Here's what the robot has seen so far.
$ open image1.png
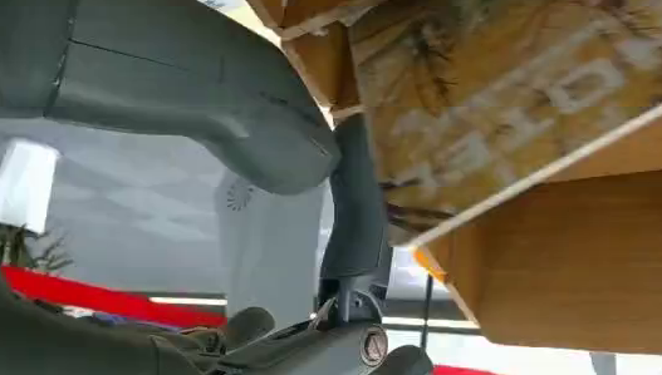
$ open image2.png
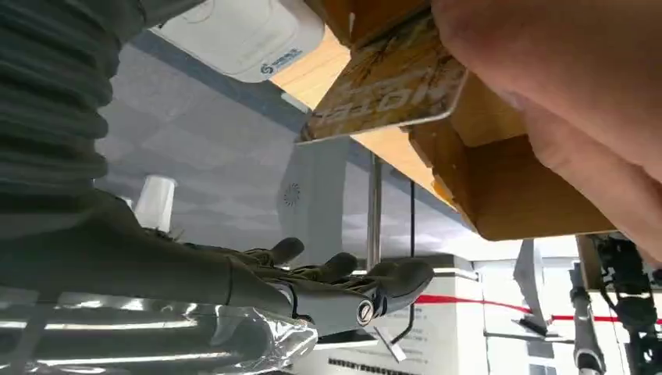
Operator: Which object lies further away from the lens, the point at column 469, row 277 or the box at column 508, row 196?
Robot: The point at column 469, row 277
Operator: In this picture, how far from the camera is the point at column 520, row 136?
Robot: 0.20 meters
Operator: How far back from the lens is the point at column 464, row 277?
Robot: 5.26 meters
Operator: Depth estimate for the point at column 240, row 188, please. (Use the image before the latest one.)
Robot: 1.31 meters
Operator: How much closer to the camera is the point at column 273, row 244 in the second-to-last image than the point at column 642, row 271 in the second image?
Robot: 0.20 meters
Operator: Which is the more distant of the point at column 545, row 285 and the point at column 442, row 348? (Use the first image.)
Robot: The point at column 442, row 348
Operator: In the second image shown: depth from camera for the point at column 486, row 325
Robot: 5.40 meters
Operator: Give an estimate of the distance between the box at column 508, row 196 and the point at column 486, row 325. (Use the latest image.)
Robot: 6.13 meters
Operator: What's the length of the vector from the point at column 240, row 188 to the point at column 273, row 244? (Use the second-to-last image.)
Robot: 0.17 meters
